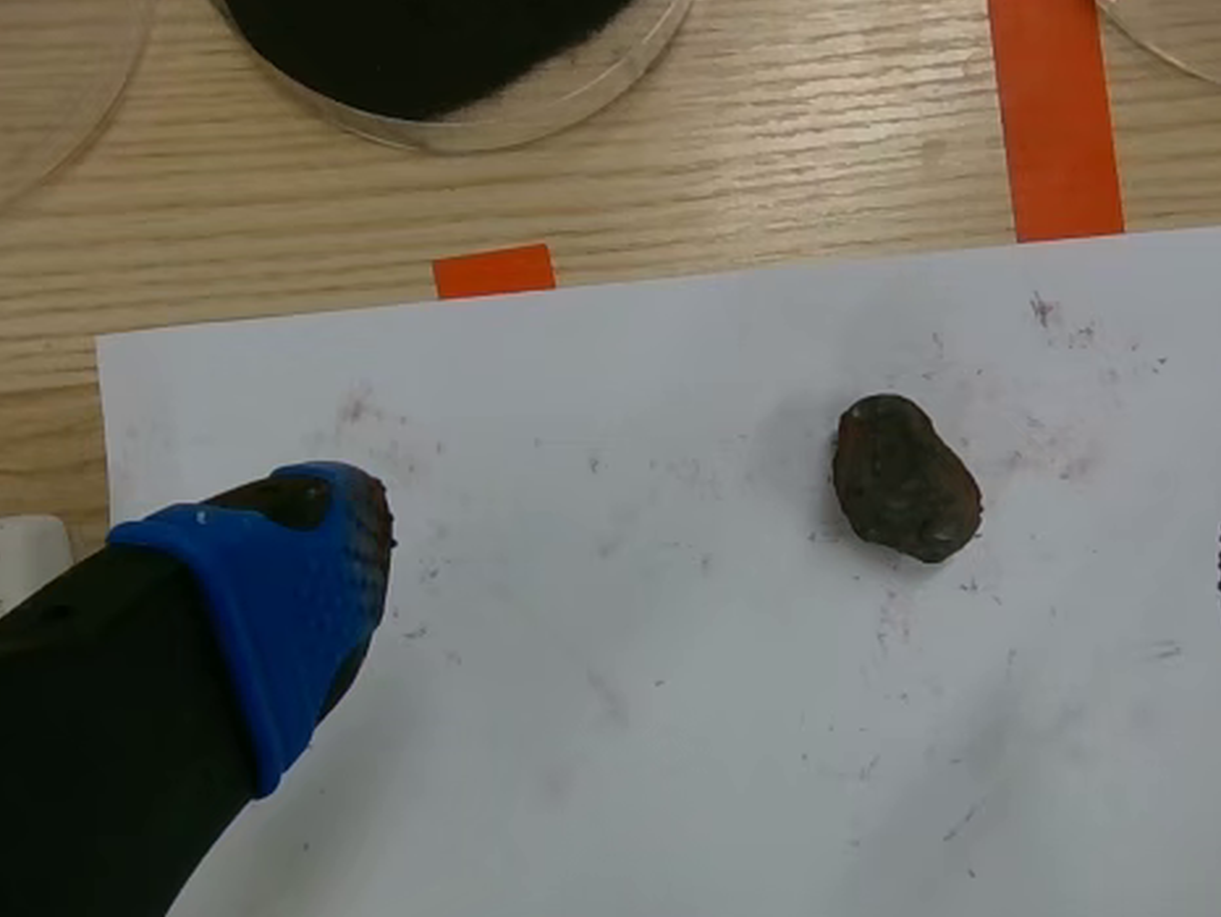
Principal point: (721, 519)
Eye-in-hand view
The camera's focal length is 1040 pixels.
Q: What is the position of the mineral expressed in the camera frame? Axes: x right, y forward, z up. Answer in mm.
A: (27, 155, 6)
